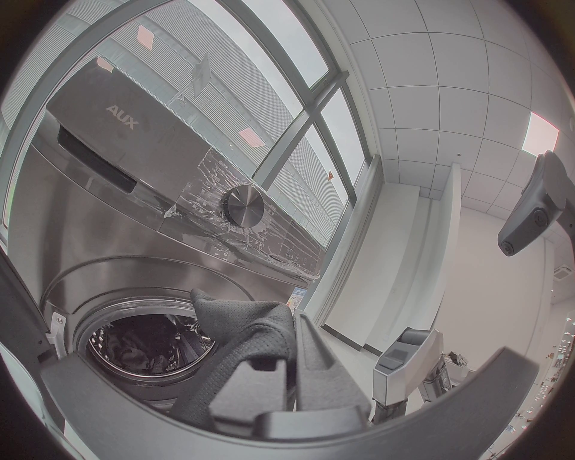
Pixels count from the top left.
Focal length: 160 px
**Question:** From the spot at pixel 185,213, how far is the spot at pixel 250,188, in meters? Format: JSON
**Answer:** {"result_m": 0.090}

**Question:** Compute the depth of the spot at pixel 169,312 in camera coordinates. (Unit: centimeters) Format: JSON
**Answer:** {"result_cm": 17.3}

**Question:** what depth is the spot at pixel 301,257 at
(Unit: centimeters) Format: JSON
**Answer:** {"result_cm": 33.1}

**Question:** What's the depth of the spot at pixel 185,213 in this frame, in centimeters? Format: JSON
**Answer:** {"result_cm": 15.9}

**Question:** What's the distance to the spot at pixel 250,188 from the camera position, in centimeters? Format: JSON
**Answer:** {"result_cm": 20.7}

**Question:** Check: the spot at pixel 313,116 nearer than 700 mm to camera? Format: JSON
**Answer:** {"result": false}

